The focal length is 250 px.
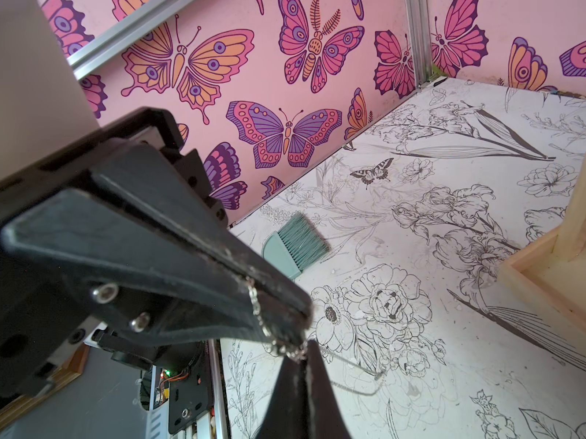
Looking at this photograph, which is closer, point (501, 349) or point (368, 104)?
point (501, 349)

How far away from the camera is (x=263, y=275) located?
0.07m

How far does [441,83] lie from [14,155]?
72.6cm

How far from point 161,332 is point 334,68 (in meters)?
0.64

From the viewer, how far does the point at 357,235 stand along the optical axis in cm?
42.7

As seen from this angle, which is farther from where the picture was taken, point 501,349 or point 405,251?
point 405,251

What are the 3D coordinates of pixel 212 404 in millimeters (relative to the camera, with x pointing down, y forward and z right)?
(248, 363, -114)

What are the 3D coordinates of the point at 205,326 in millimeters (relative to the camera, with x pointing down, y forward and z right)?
(34, 86, -30)

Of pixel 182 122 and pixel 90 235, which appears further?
pixel 182 122

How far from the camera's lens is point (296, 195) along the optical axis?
1.884 feet

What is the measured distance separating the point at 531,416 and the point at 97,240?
13.58 inches

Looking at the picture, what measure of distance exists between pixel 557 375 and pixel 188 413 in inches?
16.95

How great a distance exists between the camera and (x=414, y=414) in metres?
0.26

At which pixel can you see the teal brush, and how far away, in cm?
(297, 243), 46.7 cm

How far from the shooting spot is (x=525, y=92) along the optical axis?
443mm

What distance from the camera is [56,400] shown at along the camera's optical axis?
512 millimetres

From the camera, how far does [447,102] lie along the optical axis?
0.53 metres

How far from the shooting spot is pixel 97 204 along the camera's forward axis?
7.1cm
